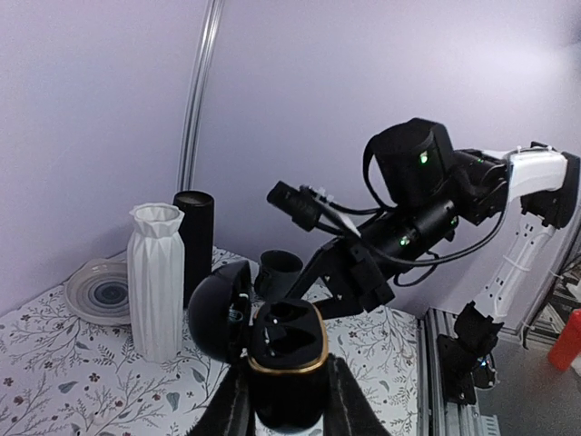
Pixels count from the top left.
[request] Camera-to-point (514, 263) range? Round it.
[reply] Roughly 42 cm
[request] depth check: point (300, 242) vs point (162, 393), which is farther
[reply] Point (300, 242)
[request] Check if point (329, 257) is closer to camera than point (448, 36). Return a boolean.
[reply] True
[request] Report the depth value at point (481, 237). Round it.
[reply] Roughly 64 cm
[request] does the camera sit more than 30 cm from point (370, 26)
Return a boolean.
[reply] True
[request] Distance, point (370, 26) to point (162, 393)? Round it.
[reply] Roughly 80 cm
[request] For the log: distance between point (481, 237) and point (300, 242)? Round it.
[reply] Roughly 45 cm
